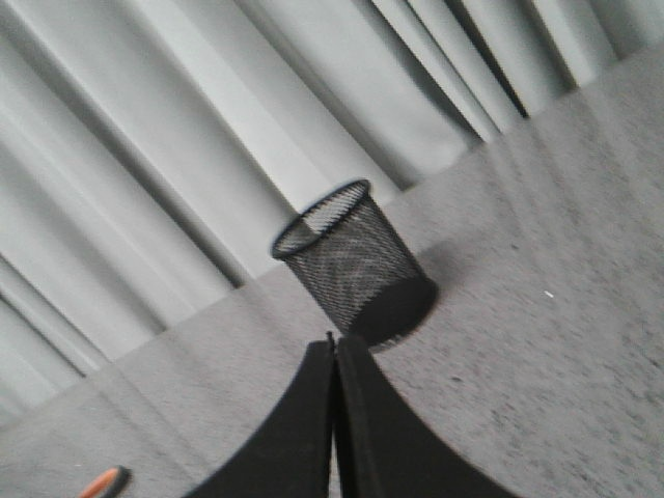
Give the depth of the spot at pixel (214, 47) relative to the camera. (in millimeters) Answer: 589
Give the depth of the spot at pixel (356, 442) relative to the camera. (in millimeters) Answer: 72
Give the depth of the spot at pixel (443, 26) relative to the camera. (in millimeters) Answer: 556
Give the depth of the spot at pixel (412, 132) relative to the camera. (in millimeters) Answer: 635
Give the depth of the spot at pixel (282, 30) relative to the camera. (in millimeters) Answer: 609
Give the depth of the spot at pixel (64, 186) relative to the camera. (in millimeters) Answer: 749
